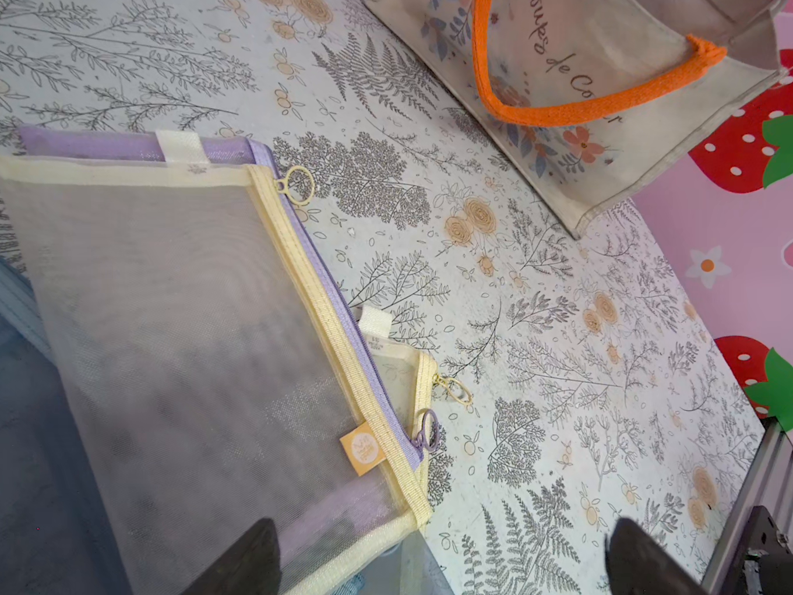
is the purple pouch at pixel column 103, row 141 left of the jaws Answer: Yes
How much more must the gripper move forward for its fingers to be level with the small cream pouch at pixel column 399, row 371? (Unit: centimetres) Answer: 14.8 cm
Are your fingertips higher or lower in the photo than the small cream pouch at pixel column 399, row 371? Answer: Lower
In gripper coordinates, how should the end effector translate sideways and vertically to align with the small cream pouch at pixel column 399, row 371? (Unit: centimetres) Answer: 3.4 cm left / 6.0 cm down
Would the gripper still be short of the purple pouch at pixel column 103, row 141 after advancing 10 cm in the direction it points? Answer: Yes
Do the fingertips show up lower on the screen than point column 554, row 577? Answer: No
